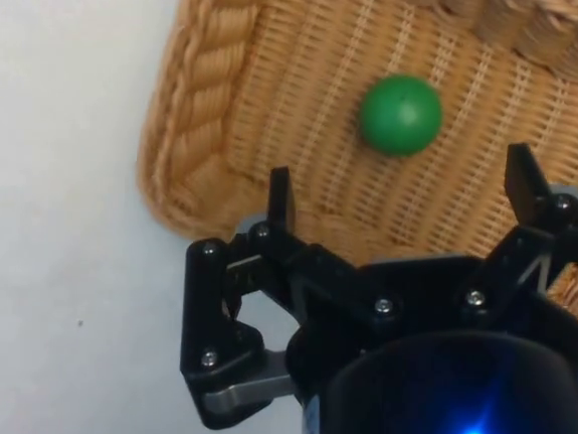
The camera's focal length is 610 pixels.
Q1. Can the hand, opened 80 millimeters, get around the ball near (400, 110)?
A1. yes

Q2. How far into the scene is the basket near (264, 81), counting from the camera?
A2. approx. 350 millimeters

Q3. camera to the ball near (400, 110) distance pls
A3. approx. 317 millimeters

